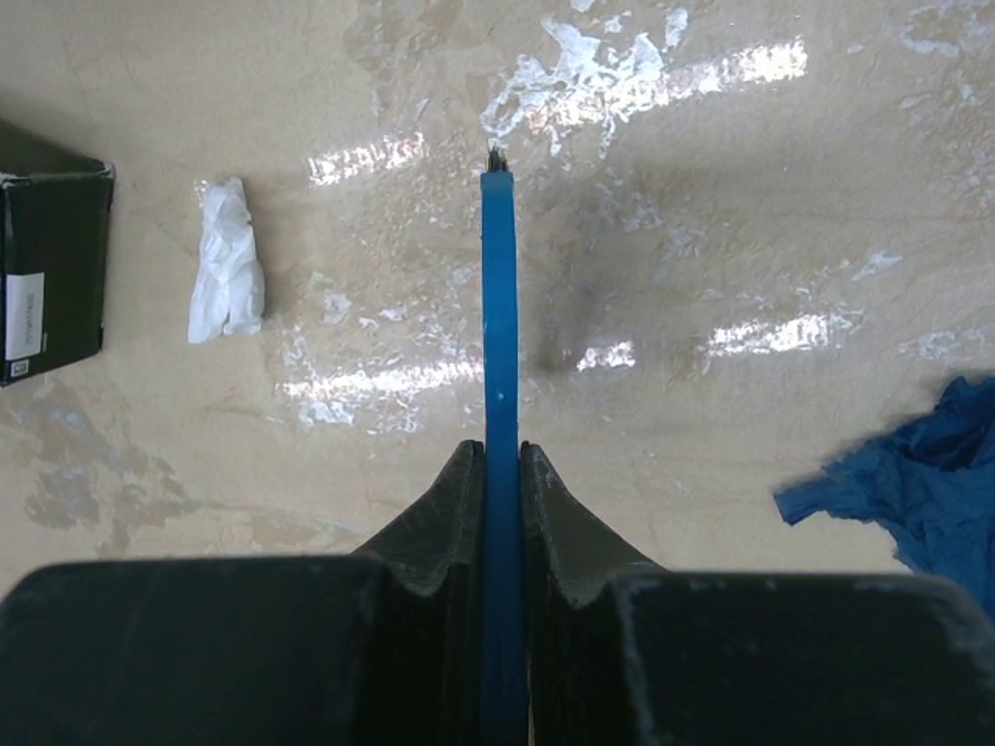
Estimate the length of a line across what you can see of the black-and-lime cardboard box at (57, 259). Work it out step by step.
Actual span ≈ 10.0 cm
Endpoints: (57, 146), (57, 367)
Span in the image = 367 - 146 = 221 px
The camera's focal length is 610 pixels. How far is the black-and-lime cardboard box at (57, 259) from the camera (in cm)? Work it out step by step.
Distance = focal length × actual span / span in the image = 610 × 10.0 / 221 = 27.6 cm
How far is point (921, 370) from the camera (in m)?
0.22
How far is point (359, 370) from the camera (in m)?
0.28
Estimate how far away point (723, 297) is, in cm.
23.2
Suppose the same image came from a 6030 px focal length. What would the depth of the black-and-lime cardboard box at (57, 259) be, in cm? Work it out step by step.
Distance = focal length × actual span / span in the image = 6030 × 10.0 / 221 = 272.9 cm
